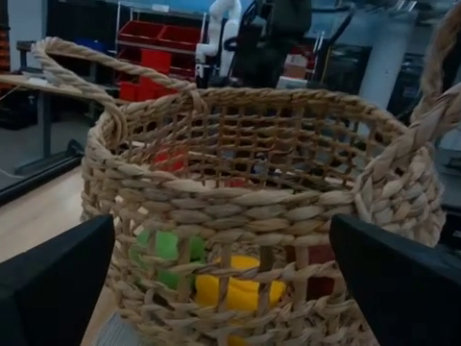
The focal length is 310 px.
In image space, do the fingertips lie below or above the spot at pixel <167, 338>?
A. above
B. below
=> A
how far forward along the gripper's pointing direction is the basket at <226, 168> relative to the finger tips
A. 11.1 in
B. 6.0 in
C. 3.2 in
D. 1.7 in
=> A
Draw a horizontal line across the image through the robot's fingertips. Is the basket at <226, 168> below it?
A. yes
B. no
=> B
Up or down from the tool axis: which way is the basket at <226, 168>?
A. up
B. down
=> B
